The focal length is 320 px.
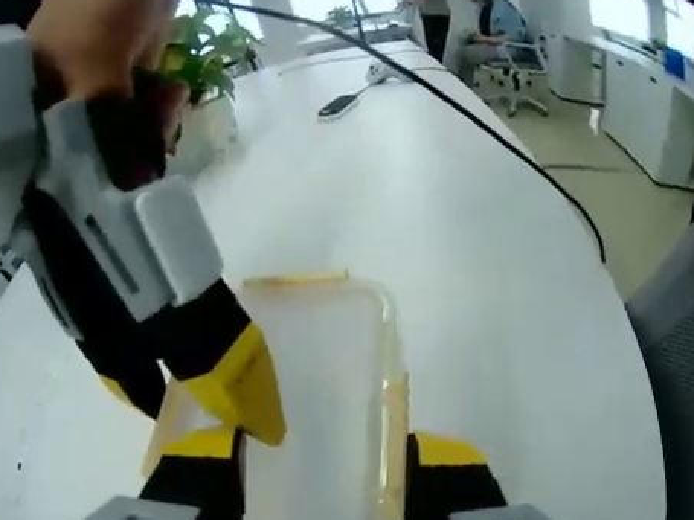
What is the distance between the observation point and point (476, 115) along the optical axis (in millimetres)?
468

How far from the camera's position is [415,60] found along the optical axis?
0.85 m

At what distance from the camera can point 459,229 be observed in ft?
0.94

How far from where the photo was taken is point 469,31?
2.54 meters

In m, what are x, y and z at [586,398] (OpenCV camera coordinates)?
(0.160, 0.086, 0.153)

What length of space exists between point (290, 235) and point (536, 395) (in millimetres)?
264

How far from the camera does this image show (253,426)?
0.323ft

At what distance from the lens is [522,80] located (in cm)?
282.2

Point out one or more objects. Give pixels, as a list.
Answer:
- clear container [316, 426]

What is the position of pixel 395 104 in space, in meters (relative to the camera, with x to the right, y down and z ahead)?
(0.096, -0.296, 0.559)

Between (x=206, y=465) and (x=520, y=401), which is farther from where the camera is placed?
(x=520, y=401)

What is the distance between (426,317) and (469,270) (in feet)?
0.19

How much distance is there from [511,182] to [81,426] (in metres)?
0.52

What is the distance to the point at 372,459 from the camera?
0.16m

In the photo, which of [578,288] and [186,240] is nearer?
[186,240]

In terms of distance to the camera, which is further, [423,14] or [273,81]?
[423,14]

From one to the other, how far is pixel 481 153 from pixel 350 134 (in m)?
0.20

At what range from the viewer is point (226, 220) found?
0.38 m
